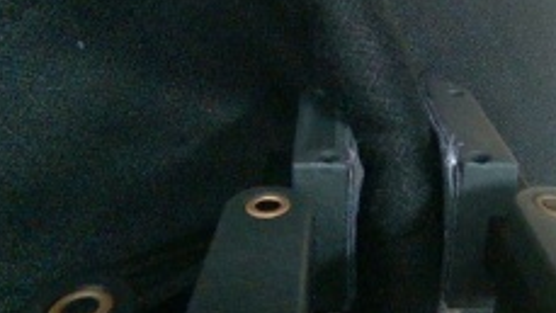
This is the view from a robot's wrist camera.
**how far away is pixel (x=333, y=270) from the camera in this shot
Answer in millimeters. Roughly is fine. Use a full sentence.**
From the look of it, pixel (x=333, y=270) is 83 millimeters from the camera.

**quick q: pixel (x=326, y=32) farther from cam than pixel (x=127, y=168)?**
No

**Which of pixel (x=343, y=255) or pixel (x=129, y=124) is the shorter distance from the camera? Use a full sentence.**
Between pixel (x=343, y=255) and pixel (x=129, y=124), the one that comes first in depth is pixel (x=343, y=255).

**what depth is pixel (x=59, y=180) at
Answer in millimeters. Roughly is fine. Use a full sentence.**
In camera coordinates, pixel (x=59, y=180) has a depth of 116 millimeters.

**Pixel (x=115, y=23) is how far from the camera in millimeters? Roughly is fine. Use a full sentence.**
Relative to the camera, pixel (x=115, y=23) sits at a depth of 123 millimeters.

